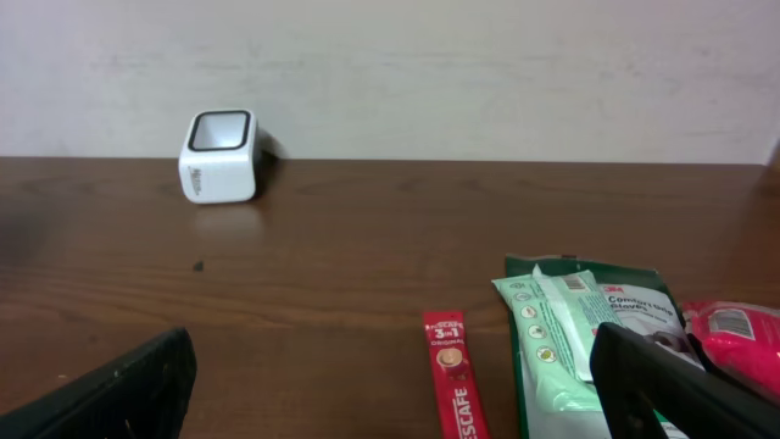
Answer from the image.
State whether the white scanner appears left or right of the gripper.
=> left
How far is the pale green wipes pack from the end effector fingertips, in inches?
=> 8.9
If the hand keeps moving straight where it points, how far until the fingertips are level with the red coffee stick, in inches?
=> 5.3
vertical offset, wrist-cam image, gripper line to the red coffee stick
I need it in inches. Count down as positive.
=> +5.6
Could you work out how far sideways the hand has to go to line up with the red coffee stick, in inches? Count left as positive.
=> -1.7
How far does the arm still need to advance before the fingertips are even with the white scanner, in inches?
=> 15.1
